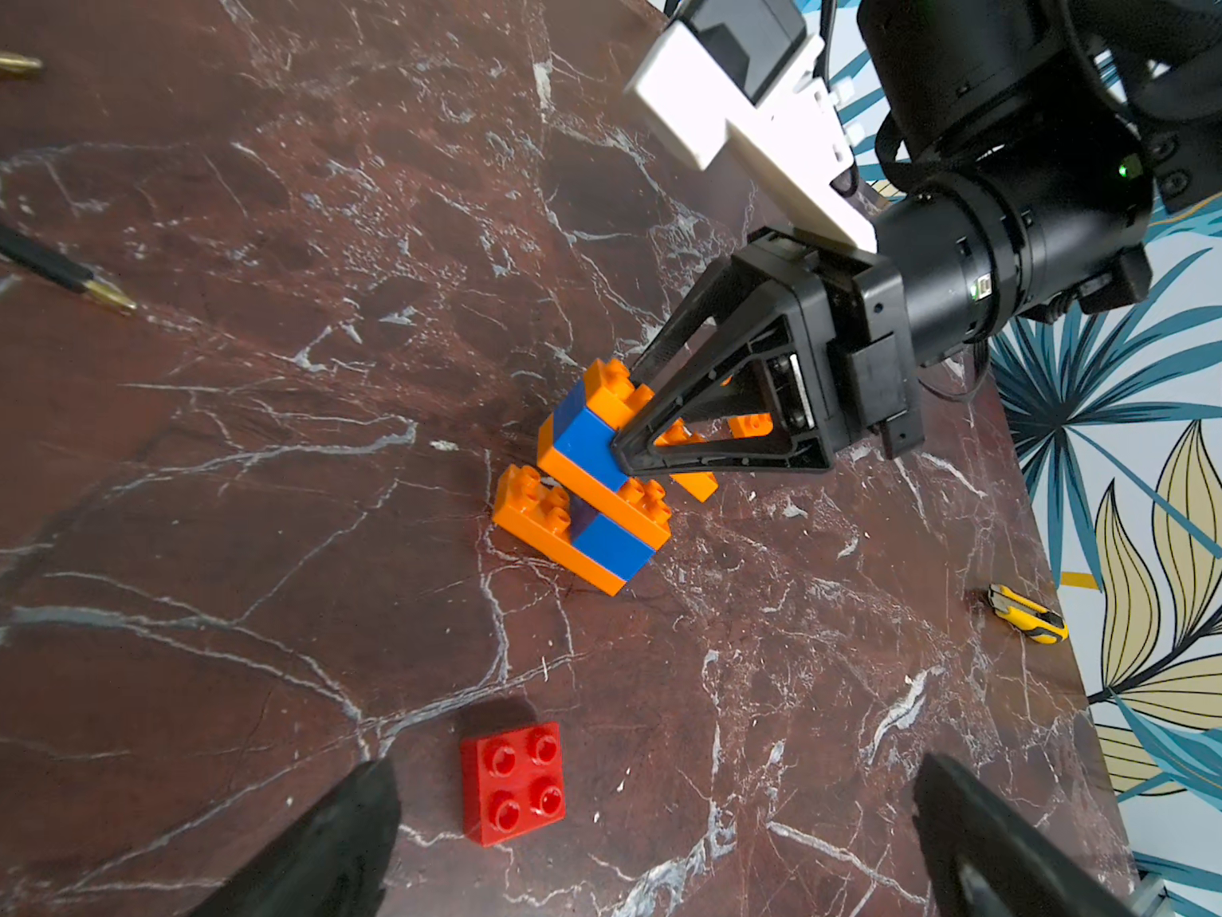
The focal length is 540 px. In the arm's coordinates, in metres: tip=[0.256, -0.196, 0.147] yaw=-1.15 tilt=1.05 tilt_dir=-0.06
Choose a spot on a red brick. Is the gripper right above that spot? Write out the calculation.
Red brick: at (514, 783)
Spot straight below the gripper: (416, 754)
Error right in the picture ~ 0.029 m
Error up in the picture ~ -0.009 m
Picture right, in the arm's axes = (cos(yaw), sin(yaw)) = (cos(-1.15), sin(-1.15)) = (0.408, -0.913)
Picture up, in the arm's axes = (-sin(yaw), cos(yaw)) = (0.913, 0.408)
Move = error right * picture right + error up * picture up = 0.029 * (0.408, -0.913) + (-0.009) * (0.913, 0.408) = (0.004, -0.030) m
New position = tip + move = (0.256, -0.196) + (0.004, -0.030) = (0.260, -0.226) m
Length of the move = sqrt(0.004**2 + (-0.030)**2) = 0.030 m
Lined up (within 0.02 m)? 0.030 >= 0.02, so no
